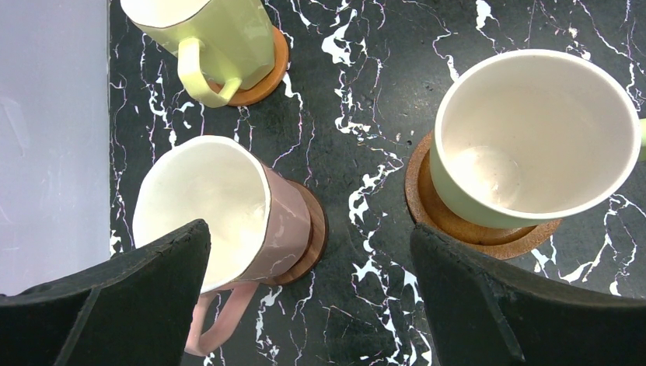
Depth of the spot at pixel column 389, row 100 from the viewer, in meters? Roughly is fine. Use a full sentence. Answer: In camera coordinates, the spot at pixel column 389, row 100 has a depth of 0.29 meters.
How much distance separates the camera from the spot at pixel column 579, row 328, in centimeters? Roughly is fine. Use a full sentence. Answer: The depth of the spot at pixel column 579, row 328 is 6 centimeters.
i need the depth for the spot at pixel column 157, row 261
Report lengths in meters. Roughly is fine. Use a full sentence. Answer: Looking through the camera, the spot at pixel column 157, row 261 is about 0.10 meters away.
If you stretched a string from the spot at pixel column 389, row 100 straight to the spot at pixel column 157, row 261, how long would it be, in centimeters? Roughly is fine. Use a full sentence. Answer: The distance from the spot at pixel column 389, row 100 to the spot at pixel column 157, row 261 is 24 centimeters.
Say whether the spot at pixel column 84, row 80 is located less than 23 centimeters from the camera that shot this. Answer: No
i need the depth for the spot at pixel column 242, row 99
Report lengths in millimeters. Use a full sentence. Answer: Along the camera's viewing axis, the spot at pixel column 242, row 99 is 315 millimeters out.
